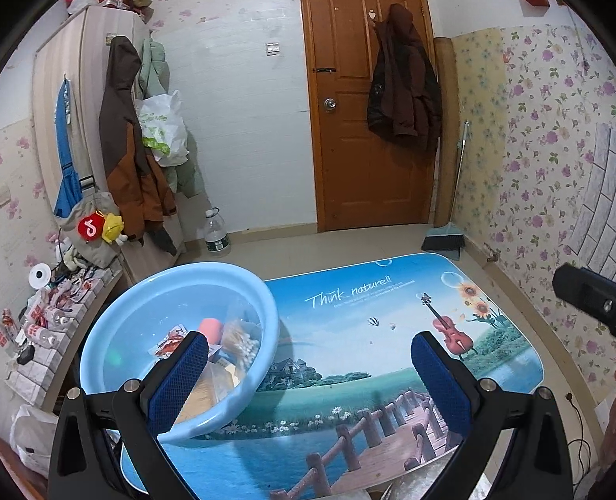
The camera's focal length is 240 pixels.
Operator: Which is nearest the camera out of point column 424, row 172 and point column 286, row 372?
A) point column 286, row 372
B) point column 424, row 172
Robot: A)
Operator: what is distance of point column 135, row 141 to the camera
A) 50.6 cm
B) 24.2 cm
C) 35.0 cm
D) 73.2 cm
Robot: D)
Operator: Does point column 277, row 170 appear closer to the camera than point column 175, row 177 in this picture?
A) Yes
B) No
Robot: B)
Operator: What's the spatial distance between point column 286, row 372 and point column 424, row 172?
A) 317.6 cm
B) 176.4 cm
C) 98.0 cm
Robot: B)
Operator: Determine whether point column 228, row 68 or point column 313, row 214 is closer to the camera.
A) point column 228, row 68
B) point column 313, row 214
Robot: A)
